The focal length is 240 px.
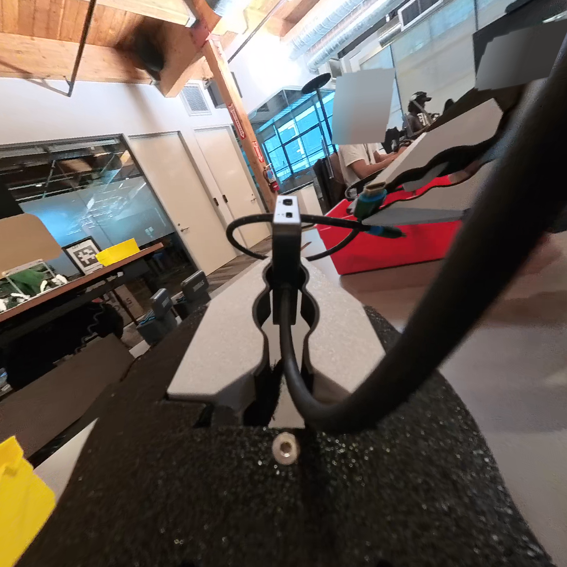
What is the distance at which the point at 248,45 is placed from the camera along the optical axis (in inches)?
160.04

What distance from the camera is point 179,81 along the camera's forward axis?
3.668 meters

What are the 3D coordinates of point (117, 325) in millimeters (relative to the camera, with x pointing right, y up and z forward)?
(-1360, -347, 1948)

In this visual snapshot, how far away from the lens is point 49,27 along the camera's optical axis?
269.2cm

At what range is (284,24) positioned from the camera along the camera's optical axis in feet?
13.920

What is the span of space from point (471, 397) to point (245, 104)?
5.823m

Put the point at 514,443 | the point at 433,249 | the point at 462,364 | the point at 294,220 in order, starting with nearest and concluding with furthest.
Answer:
the point at 294,220 → the point at 514,443 → the point at 462,364 → the point at 433,249

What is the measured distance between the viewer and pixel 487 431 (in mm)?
150

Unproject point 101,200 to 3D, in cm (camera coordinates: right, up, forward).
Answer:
(-250.6, 114.3, 326.9)

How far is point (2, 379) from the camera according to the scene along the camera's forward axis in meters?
2.435

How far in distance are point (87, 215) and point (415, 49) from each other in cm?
671.6

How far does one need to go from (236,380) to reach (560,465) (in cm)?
18.3

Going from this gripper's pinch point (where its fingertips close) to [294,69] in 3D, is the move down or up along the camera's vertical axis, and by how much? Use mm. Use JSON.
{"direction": "up", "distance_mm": 3963}

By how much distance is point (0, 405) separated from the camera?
0.353 meters

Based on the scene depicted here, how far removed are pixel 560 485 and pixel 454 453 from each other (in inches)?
5.36

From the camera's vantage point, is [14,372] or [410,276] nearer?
[410,276]

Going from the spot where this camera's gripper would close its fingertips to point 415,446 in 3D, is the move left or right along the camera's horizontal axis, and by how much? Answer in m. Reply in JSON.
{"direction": "right", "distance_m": 0.029}

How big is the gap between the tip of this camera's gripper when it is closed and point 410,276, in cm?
27.0

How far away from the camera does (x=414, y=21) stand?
4.556 metres

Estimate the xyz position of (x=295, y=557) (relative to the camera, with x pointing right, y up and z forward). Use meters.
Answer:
(0.002, -0.043, 0.037)

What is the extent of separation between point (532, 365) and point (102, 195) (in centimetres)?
430.8

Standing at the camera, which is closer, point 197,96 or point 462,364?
point 462,364

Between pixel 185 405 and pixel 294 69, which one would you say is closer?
pixel 185 405

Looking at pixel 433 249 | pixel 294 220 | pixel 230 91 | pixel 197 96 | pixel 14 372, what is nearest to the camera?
pixel 294 220

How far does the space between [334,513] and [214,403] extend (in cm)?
3.5

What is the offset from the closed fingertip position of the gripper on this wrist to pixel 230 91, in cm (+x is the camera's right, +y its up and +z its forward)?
(-73.5, 263.8, 312.9)

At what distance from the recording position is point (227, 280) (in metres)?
3.598
